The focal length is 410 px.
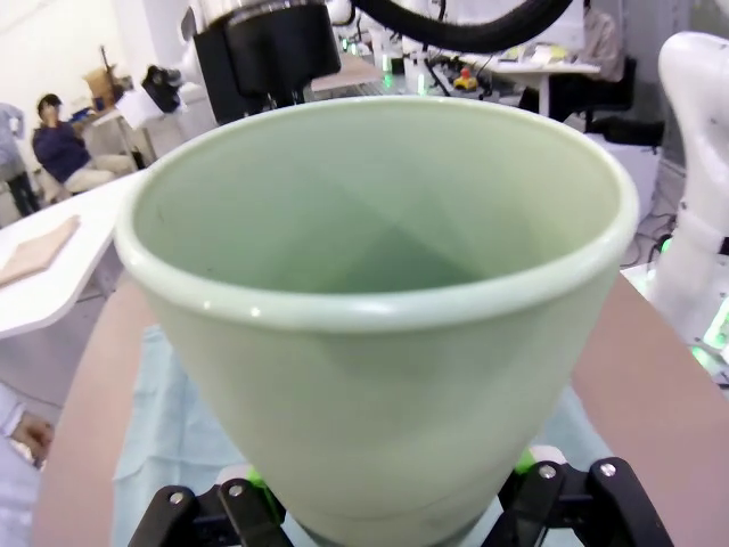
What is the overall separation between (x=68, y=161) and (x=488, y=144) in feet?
11.45

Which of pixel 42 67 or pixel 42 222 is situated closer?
pixel 42 222

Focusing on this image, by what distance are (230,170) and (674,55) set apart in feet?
1.75

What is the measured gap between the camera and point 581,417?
23.9cm

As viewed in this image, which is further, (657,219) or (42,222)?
(657,219)

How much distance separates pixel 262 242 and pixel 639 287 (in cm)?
62.3

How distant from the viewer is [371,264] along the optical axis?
0.12 metres

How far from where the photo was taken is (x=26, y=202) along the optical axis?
11.289 ft

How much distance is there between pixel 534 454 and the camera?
0.332 ft

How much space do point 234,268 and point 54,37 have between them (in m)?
4.43

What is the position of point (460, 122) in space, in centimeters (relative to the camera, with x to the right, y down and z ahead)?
(2.4, -3.9, 9.4)

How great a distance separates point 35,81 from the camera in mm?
2836

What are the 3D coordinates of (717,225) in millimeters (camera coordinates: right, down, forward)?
(416, -66, 356)

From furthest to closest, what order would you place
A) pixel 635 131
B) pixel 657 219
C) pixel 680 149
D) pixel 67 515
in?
pixel 680 149
pixel 657 219
pixel 635 131
pixel 67 515

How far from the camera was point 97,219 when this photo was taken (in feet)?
2.46

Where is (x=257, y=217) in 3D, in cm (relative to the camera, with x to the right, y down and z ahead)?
(-2.7, -1.6, 10.2)

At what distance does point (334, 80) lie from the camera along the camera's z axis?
61.56 inches

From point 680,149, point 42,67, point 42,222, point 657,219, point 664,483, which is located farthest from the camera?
point 42,67

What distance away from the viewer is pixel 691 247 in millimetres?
400

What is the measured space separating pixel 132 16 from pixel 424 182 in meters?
3.63

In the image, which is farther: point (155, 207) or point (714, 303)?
point (714, 303)

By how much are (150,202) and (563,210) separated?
8.4 centimetres

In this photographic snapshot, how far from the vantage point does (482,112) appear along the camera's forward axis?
3.59 inches
